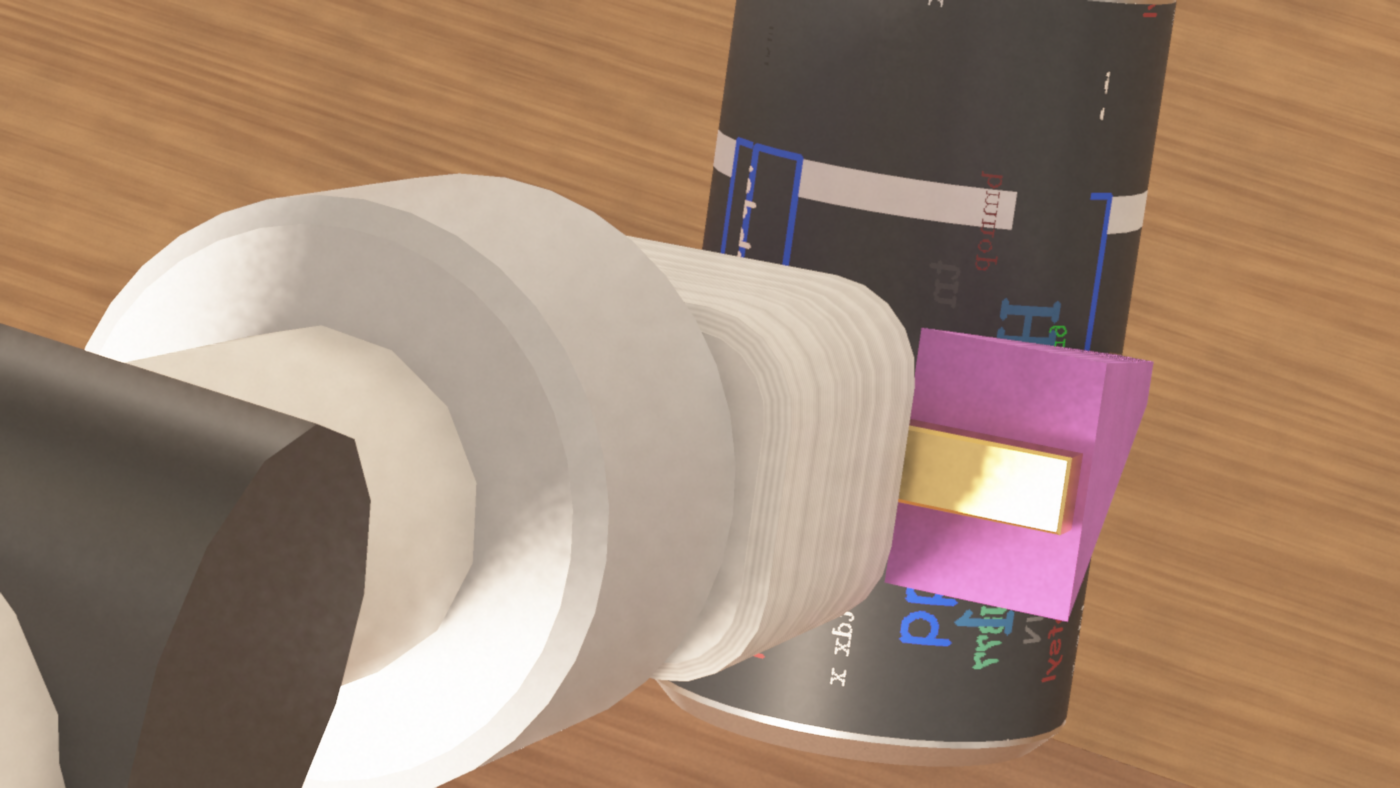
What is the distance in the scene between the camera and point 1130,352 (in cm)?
208.0

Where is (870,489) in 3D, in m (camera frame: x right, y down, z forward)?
(0.021, 0.012, 0.556)

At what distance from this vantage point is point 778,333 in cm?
52.8

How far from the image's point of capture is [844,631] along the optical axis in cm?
65.8

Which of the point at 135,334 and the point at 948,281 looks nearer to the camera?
the point at 135,334

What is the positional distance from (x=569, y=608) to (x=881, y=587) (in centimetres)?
17.7

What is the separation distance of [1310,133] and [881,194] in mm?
1569

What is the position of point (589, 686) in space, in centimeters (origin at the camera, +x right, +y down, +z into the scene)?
(-1.2, 3.3, 50.1)

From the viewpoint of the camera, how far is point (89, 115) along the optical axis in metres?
2.184

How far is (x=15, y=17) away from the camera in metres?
2.235

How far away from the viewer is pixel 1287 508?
2.011 m

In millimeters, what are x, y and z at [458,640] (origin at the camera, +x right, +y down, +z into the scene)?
(-27, 27, 489)

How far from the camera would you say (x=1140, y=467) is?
6.653ft

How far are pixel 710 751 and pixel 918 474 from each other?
0.316m

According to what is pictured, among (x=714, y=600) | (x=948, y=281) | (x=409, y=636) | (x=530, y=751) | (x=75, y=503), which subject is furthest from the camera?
(x=530, y=751)

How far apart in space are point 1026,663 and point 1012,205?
2.79 inches

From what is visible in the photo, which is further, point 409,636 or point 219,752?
point 409,636

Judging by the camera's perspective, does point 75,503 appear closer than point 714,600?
Yes

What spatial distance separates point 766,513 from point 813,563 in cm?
1.8

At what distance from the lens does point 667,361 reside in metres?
0.507

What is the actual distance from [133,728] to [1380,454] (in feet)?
5.505

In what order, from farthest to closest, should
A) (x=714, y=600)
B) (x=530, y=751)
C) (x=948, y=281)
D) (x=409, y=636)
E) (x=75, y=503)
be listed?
(x=530, y=751) > (x=948, y=281) > (x=714, y=600) > (x=409, y=636) > (x=75, y=503)

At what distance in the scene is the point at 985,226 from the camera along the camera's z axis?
2.128ft
